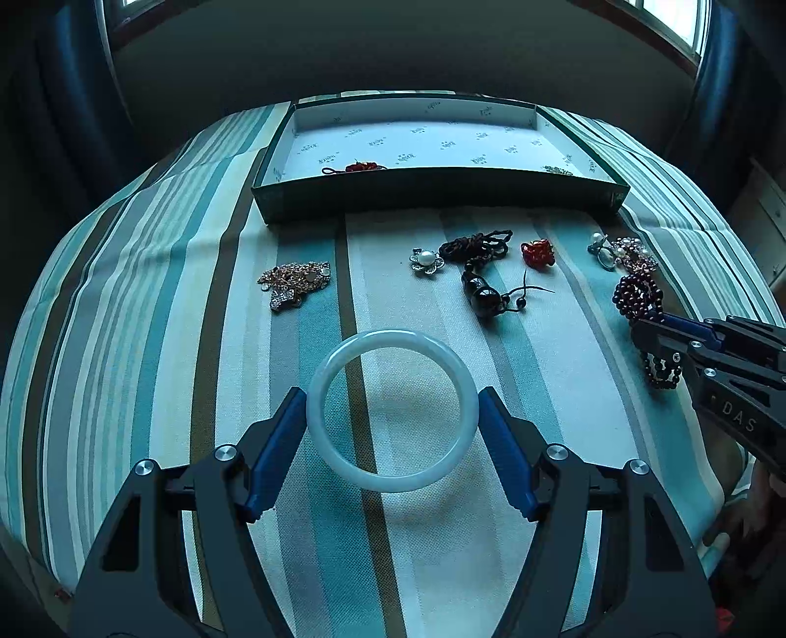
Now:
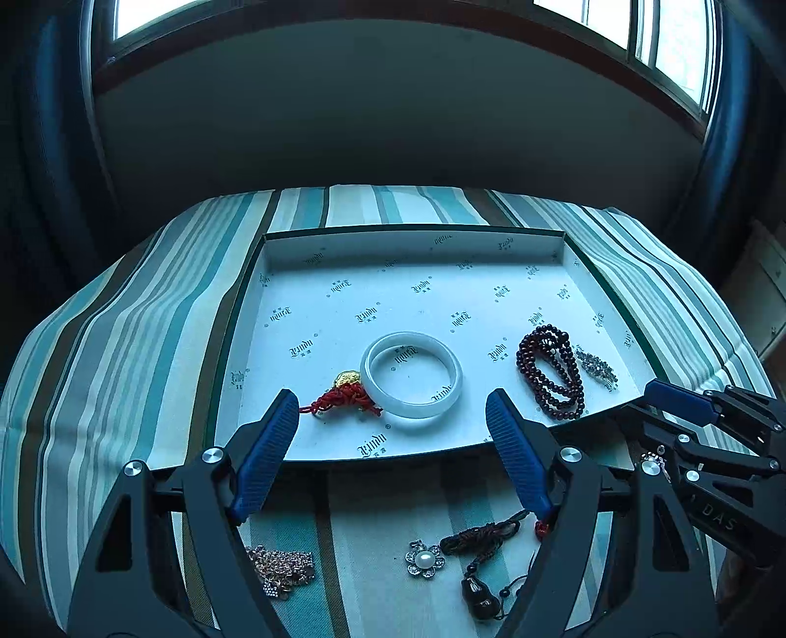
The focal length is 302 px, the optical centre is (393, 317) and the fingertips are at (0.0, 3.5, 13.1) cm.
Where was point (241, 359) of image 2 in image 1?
[280, 165]
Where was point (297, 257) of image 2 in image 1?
[319, 123]
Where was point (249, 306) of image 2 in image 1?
[285, 141]
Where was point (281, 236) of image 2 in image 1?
[308, 105]
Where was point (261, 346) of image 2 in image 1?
[295, 162]
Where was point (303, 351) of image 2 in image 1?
[328, 159]
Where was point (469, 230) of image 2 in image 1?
[455, 98]
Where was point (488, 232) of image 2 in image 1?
[471, 101]
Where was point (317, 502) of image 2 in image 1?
[337, 231]
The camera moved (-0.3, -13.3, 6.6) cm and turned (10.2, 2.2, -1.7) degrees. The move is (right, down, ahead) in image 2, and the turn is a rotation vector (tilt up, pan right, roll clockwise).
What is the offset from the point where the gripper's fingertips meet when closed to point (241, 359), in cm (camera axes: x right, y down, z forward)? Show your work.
Match in image 1: (280, 165)
Lens distortion: too large to triangulate
Depth by eye ≈ 19.9 cm
Right of the camera ≈ -11.0 cm
Down from the camera ≈ 3.1 cm
From the fingertips = (right, down, depth) − fingertips = (-11.0, 3.1, 19.9) − (0.0, 3.5, 13.1) = (-11.0, -0.4, 6.8) cm
Is that point where the fingertips would close? no
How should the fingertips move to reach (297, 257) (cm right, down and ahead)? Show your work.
Match in image 1: (319, 123)
Lens distortion: too large to triangulate
Depth by eye ≈ 28.1 cm
Right of the camera ≈ -9.4 cm
Down from the camera ≈ -5.9 cm
From the fingertips = (right, down, depth) − fingertips = (-9.4, -5.9, 28.1) − (0.0, 3.5, 13.1) = (-9.4, -9.4, 15.0) cm
Is that point where the fingertips would close? no
